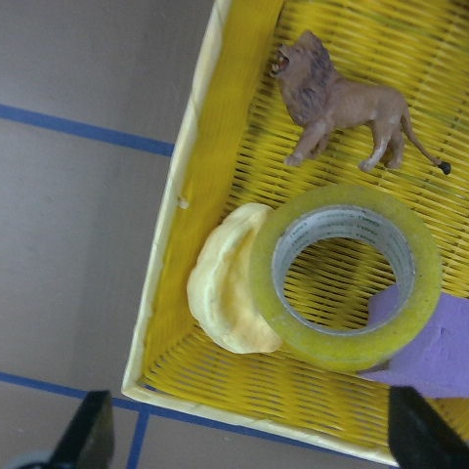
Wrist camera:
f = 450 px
Which is safer from a crop that removes the top part of the photo, the pale banana toy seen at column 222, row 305 or the tape? Answer: the pale banana toy
Looking through the wrist camera, on which side of the gripper would you find the tape: left or right? Answer: right
Scanning the photo from right to left, which object comes up first: the pale banana toy or the tape? Answer: the tape
